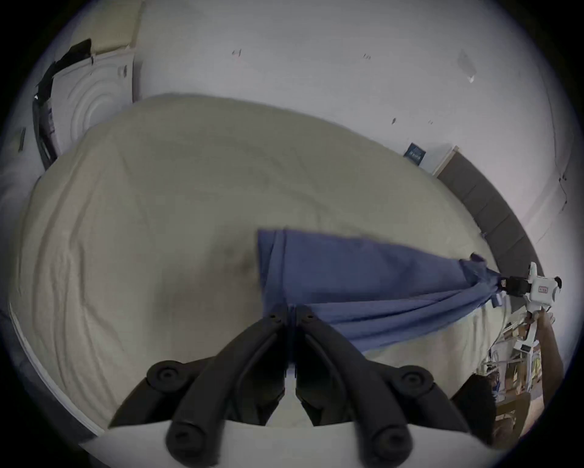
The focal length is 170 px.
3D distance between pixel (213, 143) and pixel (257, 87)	69 cm
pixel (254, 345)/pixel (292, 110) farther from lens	Pixel (292, 110)
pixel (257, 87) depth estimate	68 cm
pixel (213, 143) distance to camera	30 cm
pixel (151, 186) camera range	19 cm
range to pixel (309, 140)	45 cm
